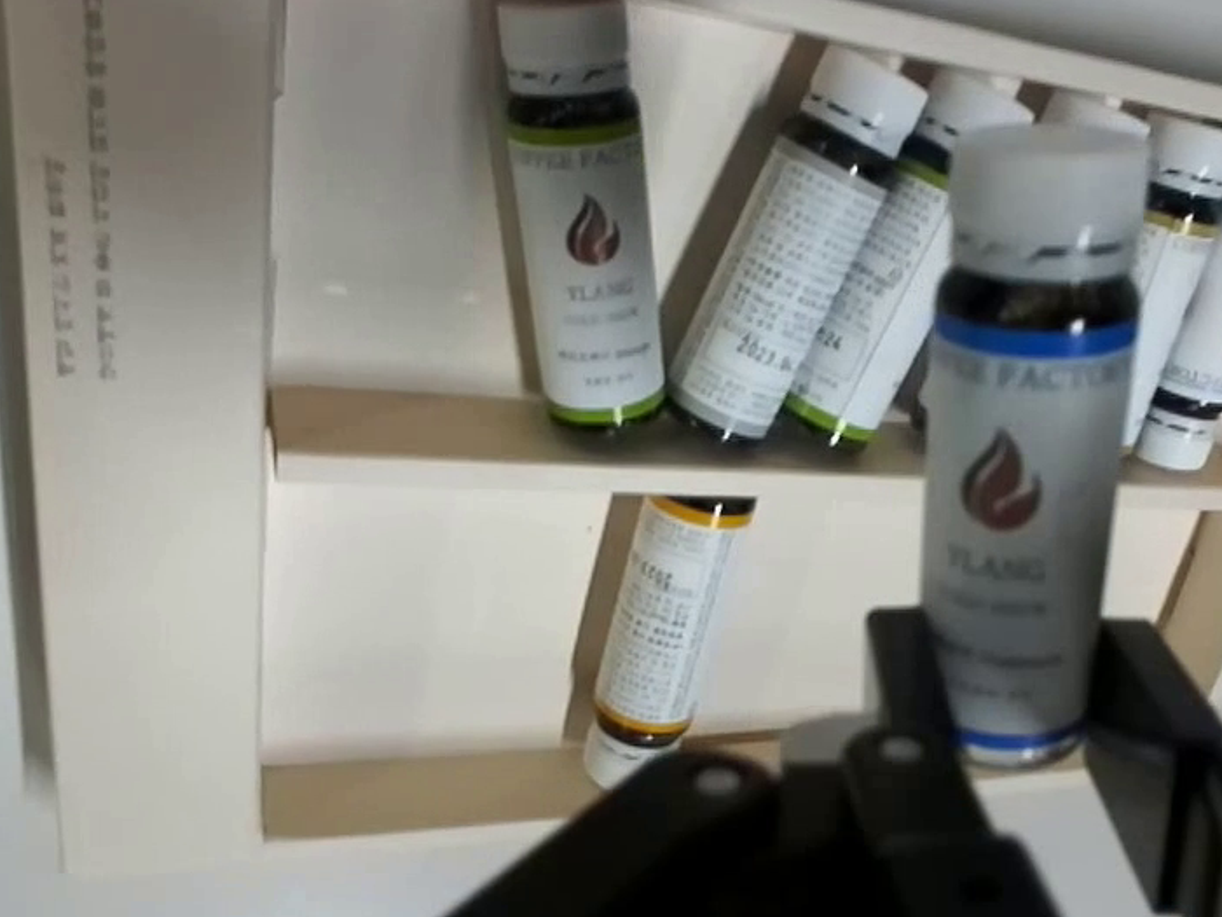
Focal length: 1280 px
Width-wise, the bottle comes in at 2.3cm.
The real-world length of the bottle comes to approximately 7.6cm.
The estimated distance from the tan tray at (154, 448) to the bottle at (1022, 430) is 15.2cm.
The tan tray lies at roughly 21.7cm from the camera.
